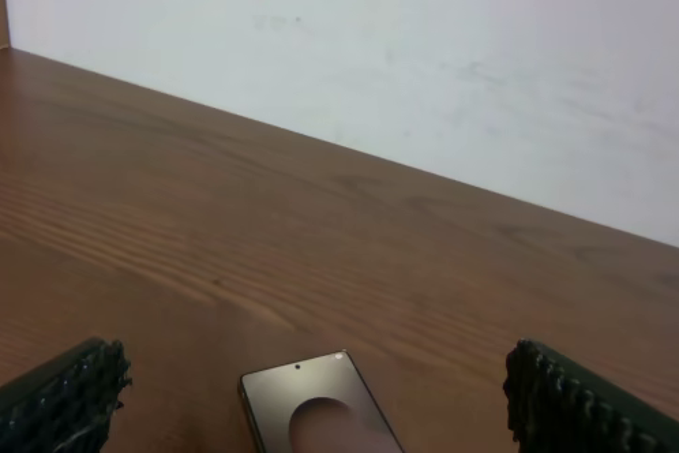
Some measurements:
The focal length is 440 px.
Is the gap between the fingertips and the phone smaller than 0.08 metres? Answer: No
